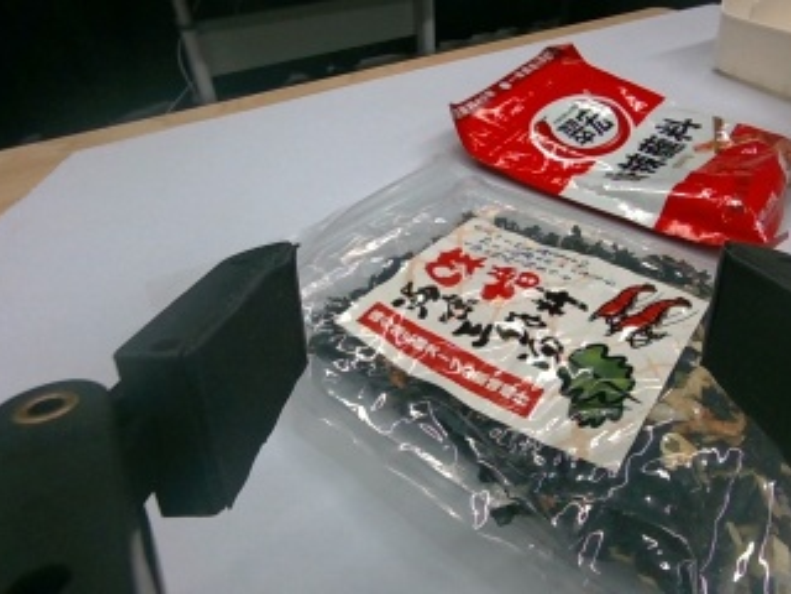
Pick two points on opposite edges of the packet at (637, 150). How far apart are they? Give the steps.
Real span ≈ 20.7 cm
Edge pixels: (486, 89), (781, 209)
Apparent span = √((781 − 486)² + (209 − 89)²) = 318 px
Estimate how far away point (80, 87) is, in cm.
172.5
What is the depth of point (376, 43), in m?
1.823
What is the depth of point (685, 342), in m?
0.201
